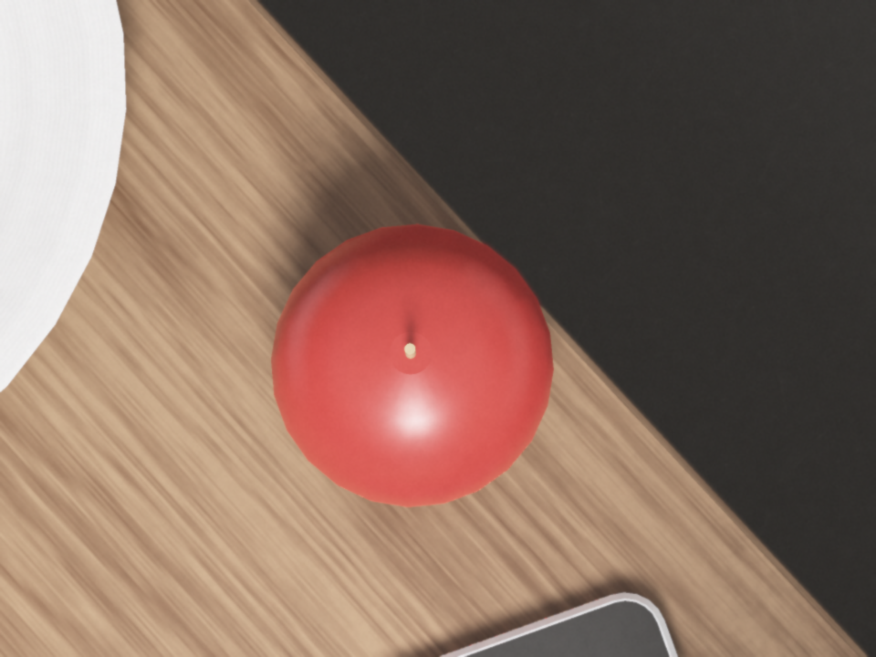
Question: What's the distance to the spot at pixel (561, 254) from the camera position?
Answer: 1538 mm

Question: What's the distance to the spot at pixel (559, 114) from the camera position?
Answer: 1548 mm

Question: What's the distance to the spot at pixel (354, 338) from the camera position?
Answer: 558 mm

